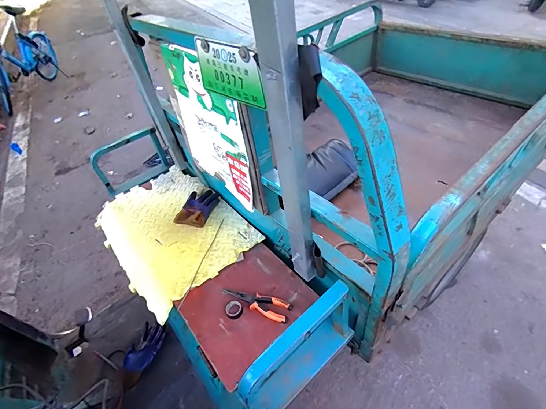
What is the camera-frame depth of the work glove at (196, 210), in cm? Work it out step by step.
Edge pixels: (210, 189), (186, 224)
Real size across the line of sight ≈ 14.8 cm
Size in the image = sqrt((210 - 186)^2 + (224 - 189)^2) = 42 px
Focal length ≈ 290 px
Depth = focal length * real size / size in the image = 290 * 14.8 / 42 = 102.2 cm
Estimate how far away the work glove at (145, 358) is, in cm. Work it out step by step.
Edge pixels: (165, 325), (124, 389)
Real size across the line of sight ≈ 28.4 cm
Size in the image = sqrt((165 - 124)^2 + (389 - 325)^2) = 76 px
Depth = focal length * real size / size in the image = 290 * 28.4 / 76 = 108.4 cm
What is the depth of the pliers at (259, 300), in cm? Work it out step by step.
Edge pixels: (222, 292), (286, 301)
Real size across the line of sight ≈ 16.7 cm
Size in the image = sqrt((286 - 222)^2 + (301 - 292)^2) = 65 px
Depth = focal length * real size / size in the image = 290 * 16.7 / 65 = 74.5 cm
